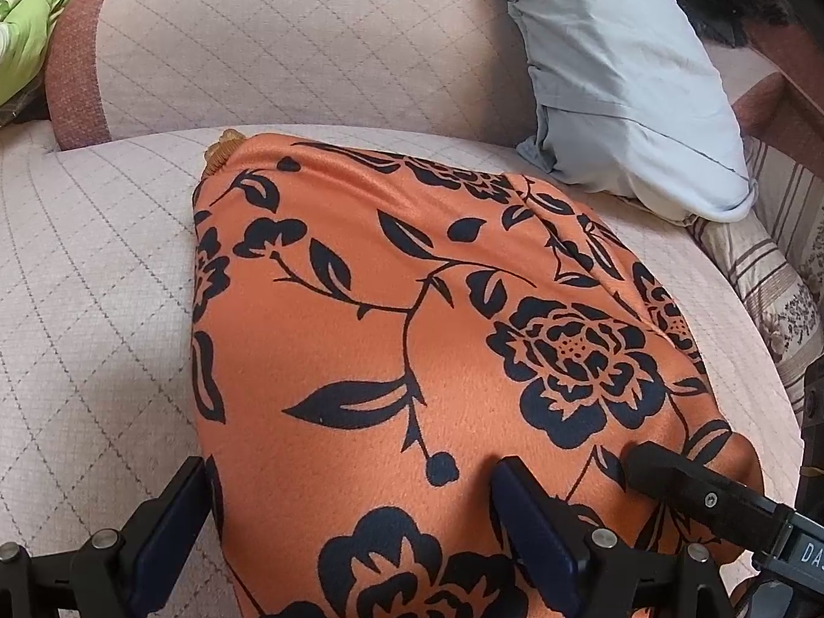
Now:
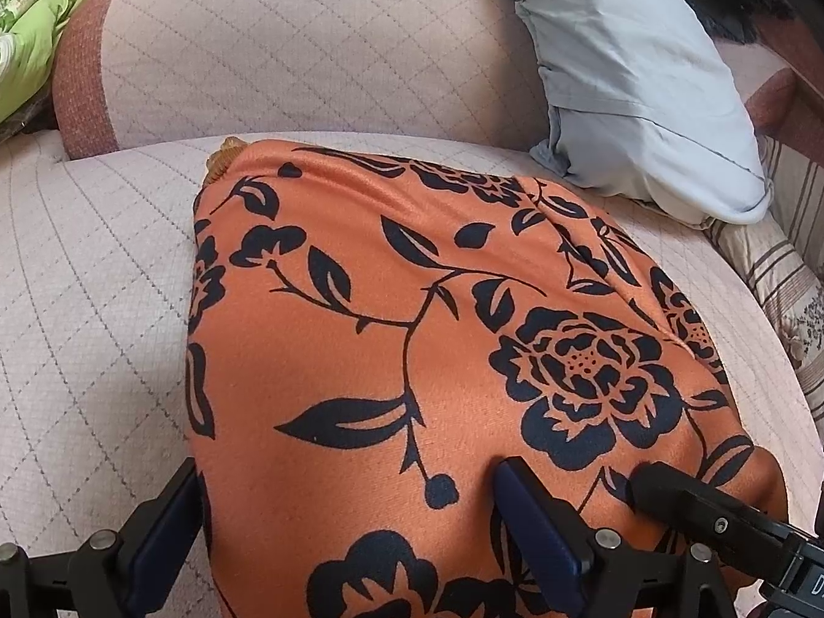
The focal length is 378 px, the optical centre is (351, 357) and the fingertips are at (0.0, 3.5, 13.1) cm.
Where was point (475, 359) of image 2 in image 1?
[473, 341]
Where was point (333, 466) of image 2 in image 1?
[339, 446]
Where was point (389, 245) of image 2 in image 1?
[385, 237]
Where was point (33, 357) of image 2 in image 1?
[32, 347]
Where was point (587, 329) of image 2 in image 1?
[575, 318]
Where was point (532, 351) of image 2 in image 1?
[526, 336]
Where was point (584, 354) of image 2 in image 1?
[574, 340]
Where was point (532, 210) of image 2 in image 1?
[521, 207]
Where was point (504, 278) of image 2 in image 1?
[495, 270]
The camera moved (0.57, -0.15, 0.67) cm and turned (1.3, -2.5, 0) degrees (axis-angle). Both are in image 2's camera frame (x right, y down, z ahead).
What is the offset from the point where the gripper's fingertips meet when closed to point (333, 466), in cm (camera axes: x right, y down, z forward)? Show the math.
In image 1: (339, 446)
Lens distortion: small
Without the rotation = (339, 446) rotated by (-1.3, 2.5, 0) degrees = (355, 455)
Parallax in x = 355 - 333 = 22 px
Pixels from centre = 355 - 351 = 4 px
Depth = (focal length * move right - pixels from centre * move ahead) / parallax = (378 * 0.57 - 4 * 0.67) / 22 = (215.46 - 2.68) / 22 = 212.78 / 22 = 9.7 cm
Right of the camera = (x - centre x) * depth / focal length = (333 - 351) * 9.7 / 378 = -0.5 cm
Down from the camera = (y - centre y) * depth / focal length = (466 - 357) * 9.7 / 378 = 2.8 cm
Offset = (right, down, depth) - fingertips = (-0.5, 2.8, 9.7) - (0.0, 3.5, 13.1) = (-0.5, -0.7, -3.4) cm
Is that point where the fingertips would close? maybe
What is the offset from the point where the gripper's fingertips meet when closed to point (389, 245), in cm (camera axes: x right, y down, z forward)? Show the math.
In image 1: (385, 237)
Lens distortion: small
Without the rotation = (385, 237) rotated by (-1.3, 2.5, 0) degrees = (401, 246)
Parallax in x = 401 - 389 = 12 px
Pixels from centre = 401 - 351 = 50 px
Depth = (focal length * move right - pixels from centre * move ahead) / parallax = (378 * 0.57 - 50 * 0.67) / 12 = (215.46 - 33.5) / 12 = 181.96 / 12 = 15.2 cm
Right of the camera ~ 1.6 cm
Down from the camera ~ -4.7 cm
Offset = (right, down, depth) - fingertips = (1.6, -4.7, 15.2) - (0.0, 3.5, 13.1) = (1.6, -8.2, 2.1) cm
Is that point where the fingertips would close? no
